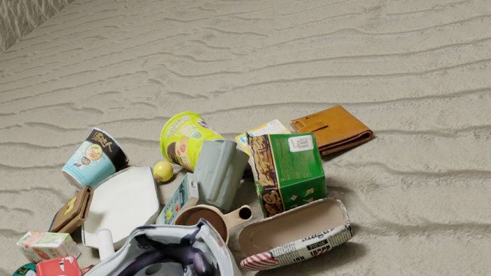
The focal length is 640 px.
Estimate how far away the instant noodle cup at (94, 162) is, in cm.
139.4
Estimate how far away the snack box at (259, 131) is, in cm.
112.9
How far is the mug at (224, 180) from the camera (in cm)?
106.3
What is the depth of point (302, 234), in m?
0.86
